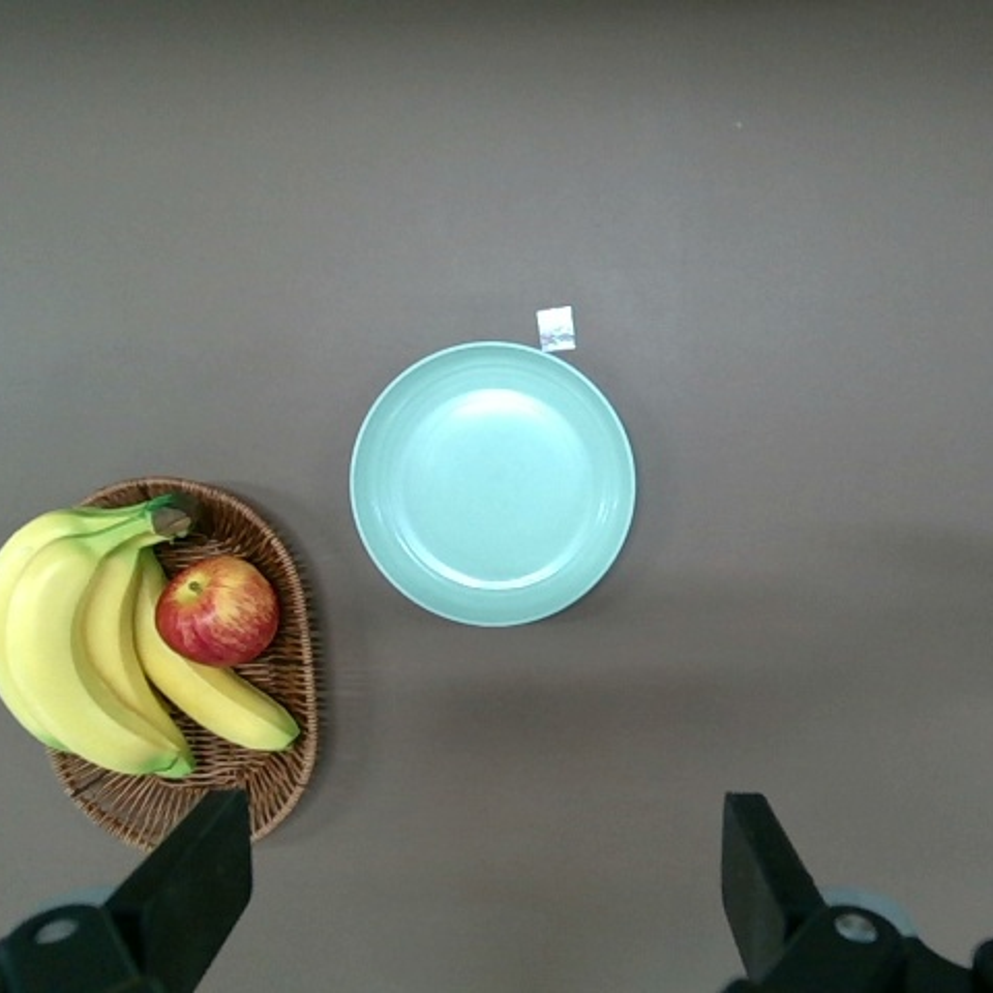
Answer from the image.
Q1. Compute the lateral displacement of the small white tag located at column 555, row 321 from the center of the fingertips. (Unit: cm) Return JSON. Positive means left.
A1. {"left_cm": -2.0}

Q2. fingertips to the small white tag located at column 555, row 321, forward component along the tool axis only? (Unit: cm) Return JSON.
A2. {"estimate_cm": 41.5}

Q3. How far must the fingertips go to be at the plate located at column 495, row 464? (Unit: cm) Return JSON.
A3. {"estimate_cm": 41.8}

